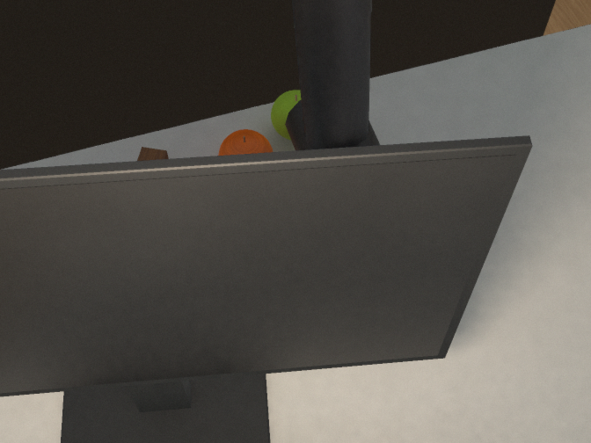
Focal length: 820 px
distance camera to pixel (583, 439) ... 35 inches.
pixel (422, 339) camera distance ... 30 inches.
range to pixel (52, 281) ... 24 inches.
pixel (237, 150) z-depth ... 40 inches.
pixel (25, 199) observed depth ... 20 inches.
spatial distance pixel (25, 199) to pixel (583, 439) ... 26 inches.
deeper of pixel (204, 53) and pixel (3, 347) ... Pixel (204, 53).
